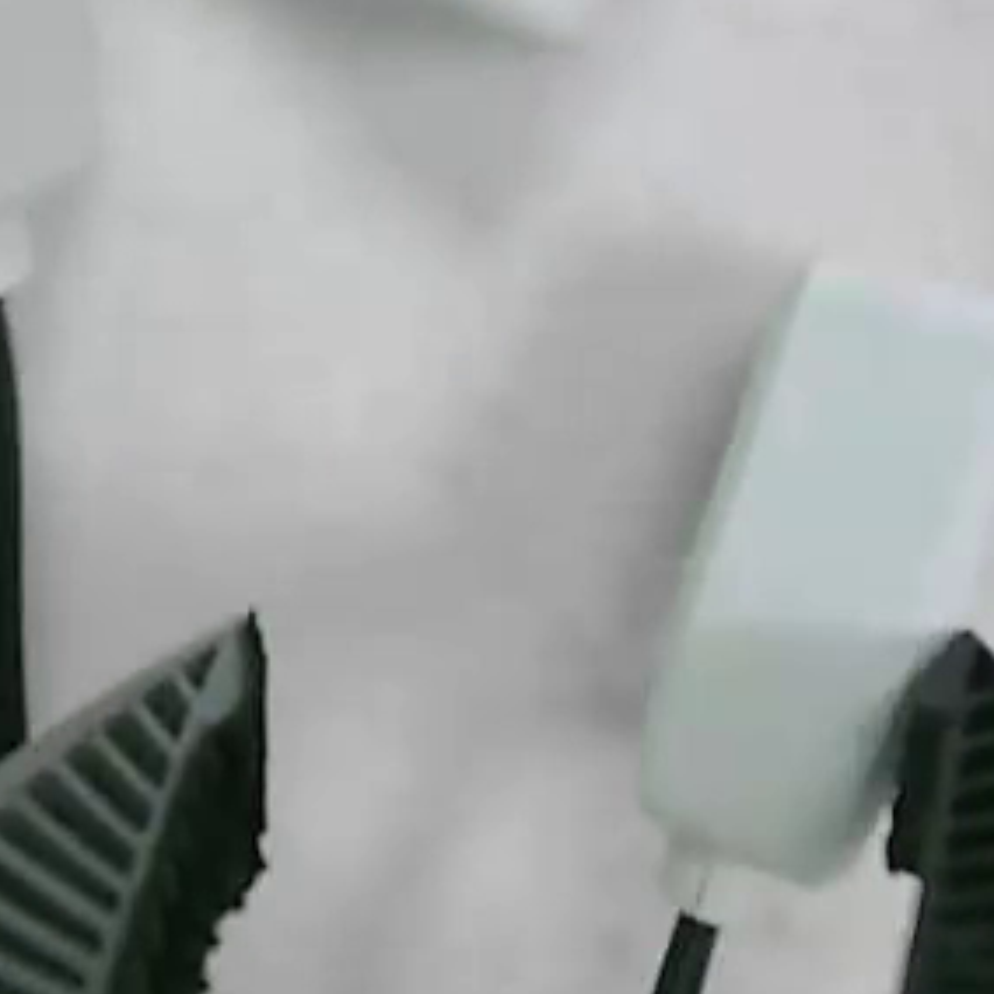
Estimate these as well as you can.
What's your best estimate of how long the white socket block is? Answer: 57 millimeters end to end.
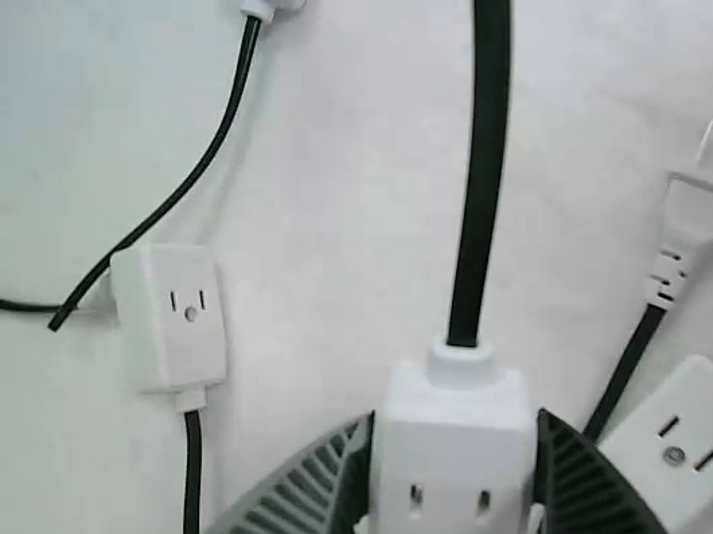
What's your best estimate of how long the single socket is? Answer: 45 millimeters end to end.
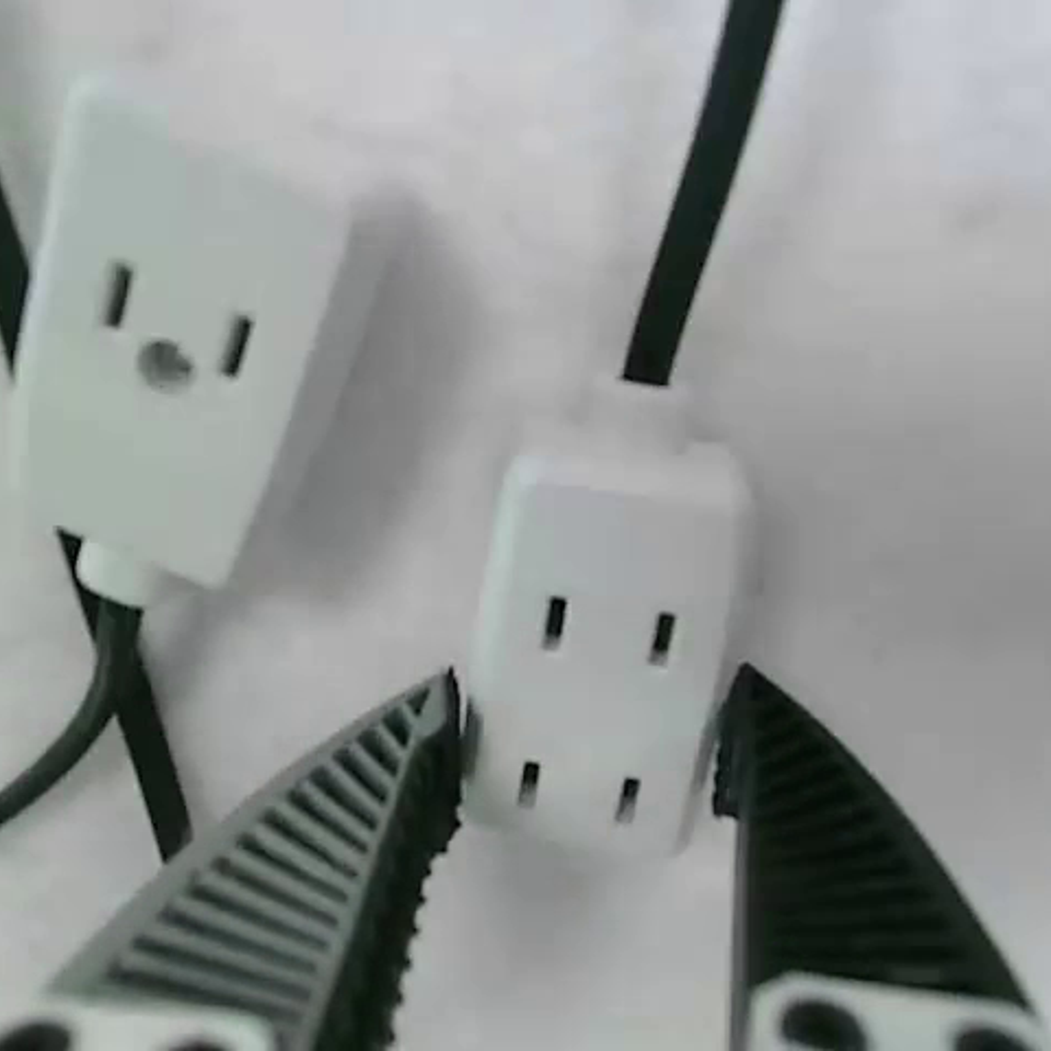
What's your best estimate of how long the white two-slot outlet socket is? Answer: 56 millimeters end to end.
